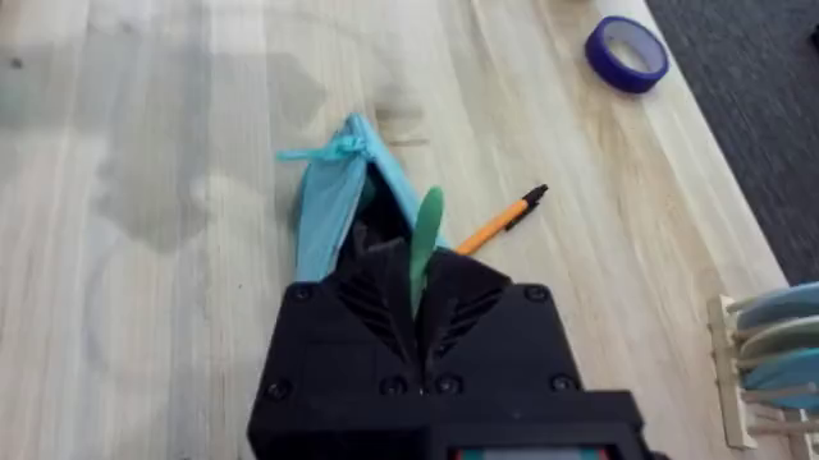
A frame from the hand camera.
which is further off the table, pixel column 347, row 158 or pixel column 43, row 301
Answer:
pixel column 347, row 158
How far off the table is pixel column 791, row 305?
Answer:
approx. 0.079 m
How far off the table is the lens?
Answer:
approx. 0.327 m
